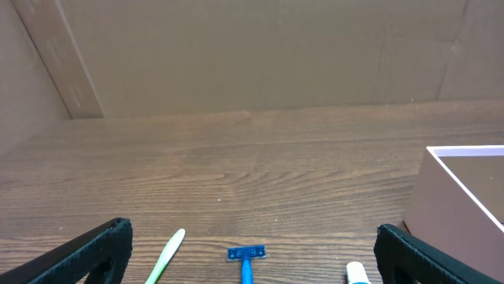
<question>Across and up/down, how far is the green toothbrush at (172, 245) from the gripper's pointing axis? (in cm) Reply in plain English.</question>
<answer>Aligning the claw with the green toothbrush at (172, 245) in the gripper's own frame takes 9.1 cm left and 15.9 cm down.</answer>
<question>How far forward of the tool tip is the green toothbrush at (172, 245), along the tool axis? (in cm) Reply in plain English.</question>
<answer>Along the gripper's pointing direction, the green toothbrush at (172, 245) lies ahead of the fingertips by 13.7 cm.</answer>
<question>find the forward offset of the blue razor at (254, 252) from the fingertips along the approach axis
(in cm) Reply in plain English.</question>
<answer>Only counting the approach direction, the blue razor at (254, 252) is forward of the fingertip plane by 12.1 cm.</answer>
